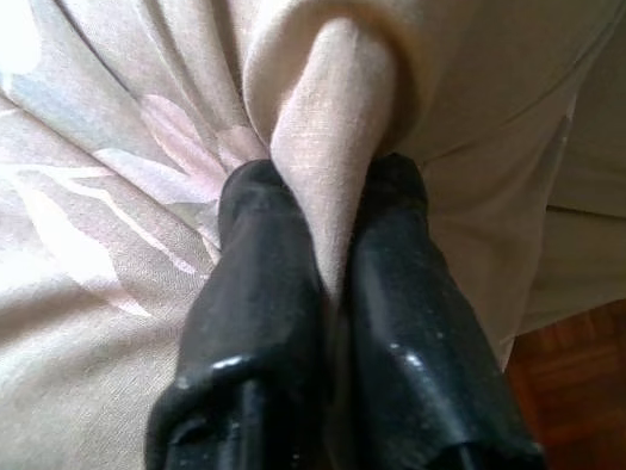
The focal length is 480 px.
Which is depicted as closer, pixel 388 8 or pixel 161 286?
pixel 388 8

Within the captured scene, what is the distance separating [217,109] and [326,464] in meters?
0.066

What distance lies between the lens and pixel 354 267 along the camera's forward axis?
0.063m

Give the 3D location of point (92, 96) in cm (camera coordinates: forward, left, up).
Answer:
(10.3, 4.8, 3.0)

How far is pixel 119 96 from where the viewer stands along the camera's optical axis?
103 millimetres

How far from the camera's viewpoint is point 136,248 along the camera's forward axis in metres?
0.099

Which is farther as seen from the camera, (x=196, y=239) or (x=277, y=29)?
(x=196, y=239)

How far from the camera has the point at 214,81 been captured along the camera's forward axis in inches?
3.61

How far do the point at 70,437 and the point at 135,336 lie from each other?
2.1cm

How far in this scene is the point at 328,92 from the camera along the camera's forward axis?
6.2cm

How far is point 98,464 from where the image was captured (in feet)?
0.290

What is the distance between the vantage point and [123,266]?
3.82 inches

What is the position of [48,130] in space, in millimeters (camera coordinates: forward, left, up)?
(108, 60, 24)

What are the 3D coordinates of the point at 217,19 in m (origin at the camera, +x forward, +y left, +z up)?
(0.086, 0.017, 0.039)

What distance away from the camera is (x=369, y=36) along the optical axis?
61mm

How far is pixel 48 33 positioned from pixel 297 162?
3.10 inches

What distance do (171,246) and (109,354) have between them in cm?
2.4

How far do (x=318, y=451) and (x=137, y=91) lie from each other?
0.265 ft

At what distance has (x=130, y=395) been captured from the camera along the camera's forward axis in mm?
92

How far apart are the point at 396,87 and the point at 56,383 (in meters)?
0.081

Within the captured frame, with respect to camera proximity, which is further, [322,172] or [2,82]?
[2,82]
